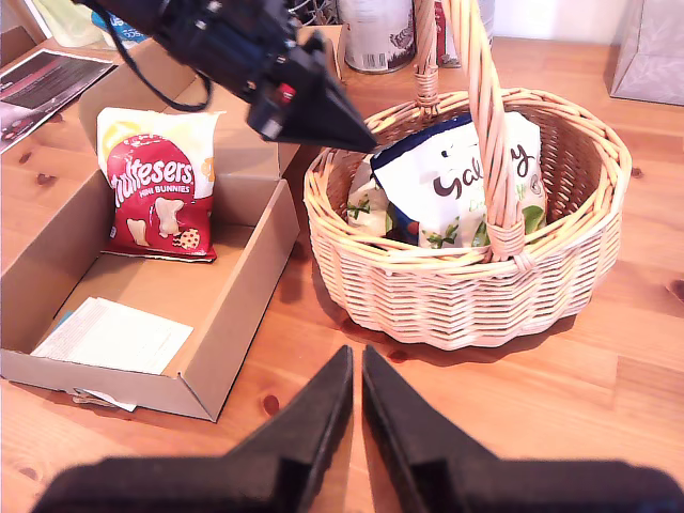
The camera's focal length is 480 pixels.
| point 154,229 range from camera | 457 mm |
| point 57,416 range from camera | 380 mm |
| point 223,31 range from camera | 268 mm |
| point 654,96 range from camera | 530 mm |
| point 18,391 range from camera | 400 mm |
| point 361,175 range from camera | 381 mm |
